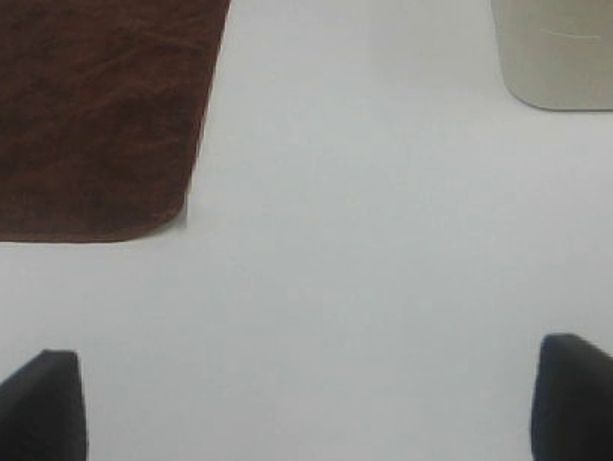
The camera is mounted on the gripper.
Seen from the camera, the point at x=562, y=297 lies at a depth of 0.398 meters.
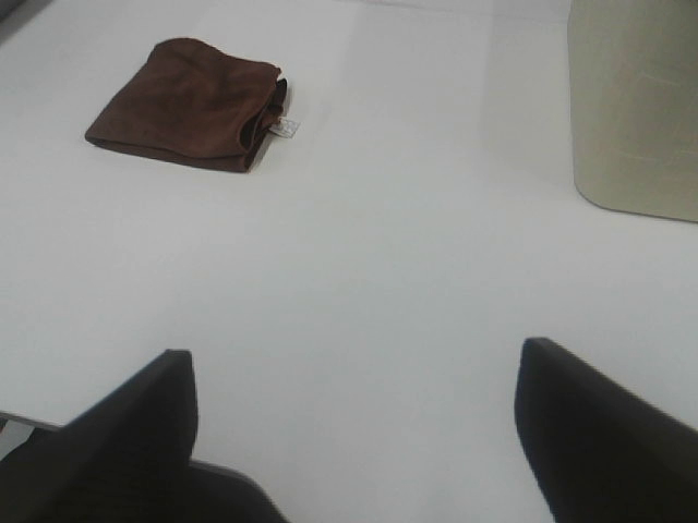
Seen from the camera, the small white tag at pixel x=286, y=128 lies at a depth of 0.524 meters.
